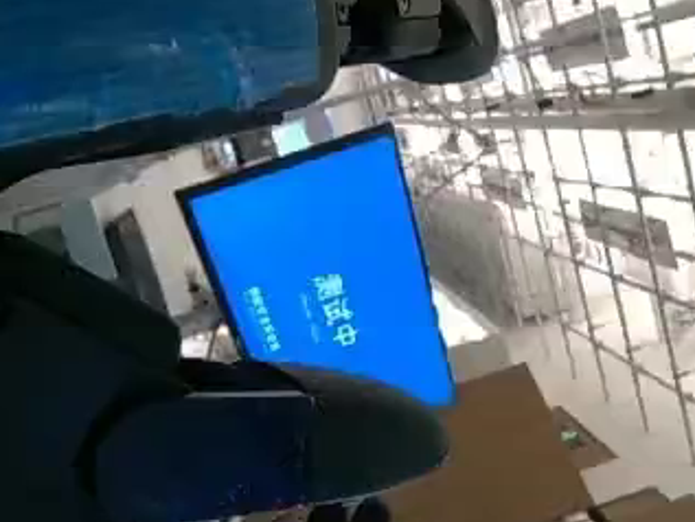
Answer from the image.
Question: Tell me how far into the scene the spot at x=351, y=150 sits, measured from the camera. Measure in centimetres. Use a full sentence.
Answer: Seen from the camera, the spot at x=351, y=150 lies at a depth of 133.0cm.

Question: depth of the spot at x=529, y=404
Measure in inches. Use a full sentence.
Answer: The spot at x=529, y=404 lies at roughly 173.7in from the camera.

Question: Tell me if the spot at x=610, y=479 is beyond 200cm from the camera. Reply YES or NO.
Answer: YES

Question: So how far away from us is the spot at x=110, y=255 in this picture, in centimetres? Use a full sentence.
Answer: The z-distance from the camera to the spot at x=110, y=255 is 115.5cm.

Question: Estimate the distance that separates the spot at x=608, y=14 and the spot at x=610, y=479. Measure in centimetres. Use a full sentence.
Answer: Between the spot at x=608, y=14 and the spot at x=610, y=479, the distance is 231.4cm.

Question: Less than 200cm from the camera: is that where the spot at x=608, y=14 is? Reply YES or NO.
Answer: NO

